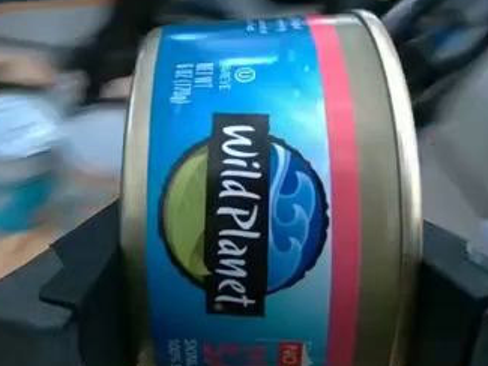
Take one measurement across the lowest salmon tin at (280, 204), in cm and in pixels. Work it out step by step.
True span ≈ 4.6 cm
Endpoints: (122, 204), (418, 204)
Apparent span = 418 - 122 = 296 px
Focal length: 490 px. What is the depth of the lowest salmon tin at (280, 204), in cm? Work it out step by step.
Depth = focal length * true span / apparent span = 490 * 4.6 / 296 = 7.6 cm
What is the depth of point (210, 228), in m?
0.075
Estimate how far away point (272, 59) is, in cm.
8.4
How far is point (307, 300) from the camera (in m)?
0.074
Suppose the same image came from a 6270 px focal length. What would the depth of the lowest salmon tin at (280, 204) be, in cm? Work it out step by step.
Depth = focal length * true span / apparent span = 6270 * 4.6 / 296 = 97.4 cm
